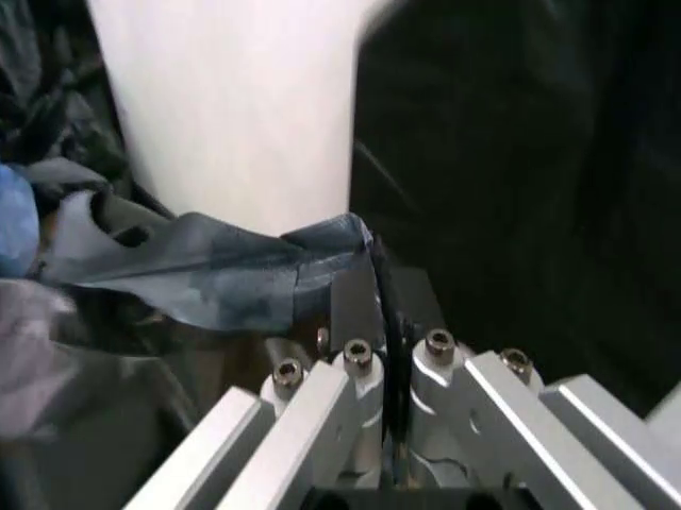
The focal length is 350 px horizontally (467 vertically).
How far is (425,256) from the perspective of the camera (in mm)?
357

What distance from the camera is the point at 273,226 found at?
54.4 centimetres
